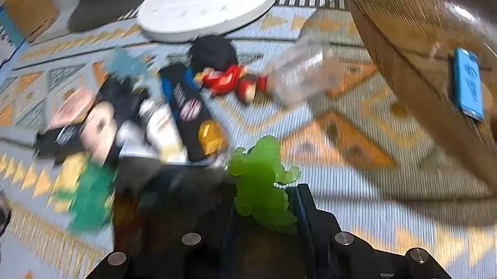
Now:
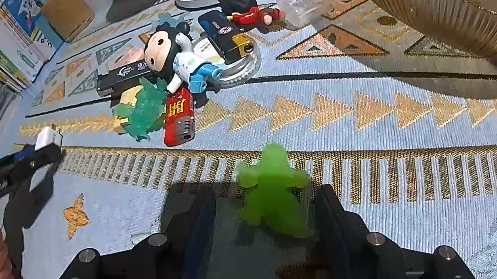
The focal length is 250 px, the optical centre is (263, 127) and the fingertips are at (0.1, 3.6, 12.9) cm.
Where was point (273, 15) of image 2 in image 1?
[258, 85]
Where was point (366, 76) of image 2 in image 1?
[368, 201]
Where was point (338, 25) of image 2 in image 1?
[341, 110]
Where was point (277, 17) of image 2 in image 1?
[262, 87]
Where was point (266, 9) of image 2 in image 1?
[250, 73]
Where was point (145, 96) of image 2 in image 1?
[87, 185]
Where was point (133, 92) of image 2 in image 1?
[76, 170]
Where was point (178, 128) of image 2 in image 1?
[128, 240]
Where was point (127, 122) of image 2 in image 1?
[69, 210]
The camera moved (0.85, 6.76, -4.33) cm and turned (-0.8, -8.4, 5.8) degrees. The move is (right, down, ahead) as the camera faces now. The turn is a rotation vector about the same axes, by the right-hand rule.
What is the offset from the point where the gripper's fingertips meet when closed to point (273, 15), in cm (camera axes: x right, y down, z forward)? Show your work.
Match in image 1: (258, 85)
Lens distortion: too large to triangulate
Depth by eye ≈ 20.2 cm
Right of the camera ≈ 0.9 cm
Down from the camera ≈ -9.8 cm
Offset = (right, down, depth) − fingertips = (0.9, -9.8, 20.2) − (0.1, 3.6, 12.9) = (0.8, -13.4, 7.3) cm
Is that point where the fingertips would close? no
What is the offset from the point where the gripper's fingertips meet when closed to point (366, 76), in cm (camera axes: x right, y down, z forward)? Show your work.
Match in image 1: (368, 201)
Lens distortion: too large to triangulate
Depth by eye ≈ 15.8 cm
Right of the camera ≈ 7.0 cm
Down from the camera ≈ -3.5 cm
Offset = (right, down, depth) − fingertips = (7.0, -3.5, 15.8) − (0.1, 3.6, 12.9) = (6.9, -7.1, 2.9) cm
Is that point where the fingertips would close? no
